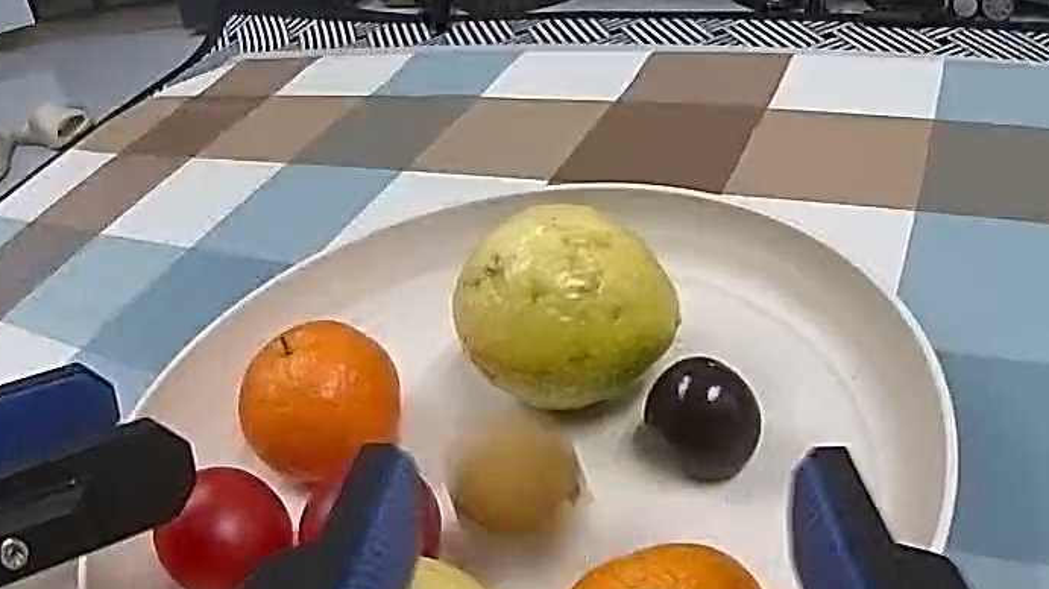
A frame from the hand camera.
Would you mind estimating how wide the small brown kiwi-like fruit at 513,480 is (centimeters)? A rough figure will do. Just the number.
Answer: 3
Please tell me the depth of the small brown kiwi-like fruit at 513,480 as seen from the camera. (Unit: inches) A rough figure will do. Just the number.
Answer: 7
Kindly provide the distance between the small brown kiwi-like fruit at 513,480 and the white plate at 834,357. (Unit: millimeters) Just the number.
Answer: 86
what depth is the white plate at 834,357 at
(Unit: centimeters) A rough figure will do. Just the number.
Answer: 23
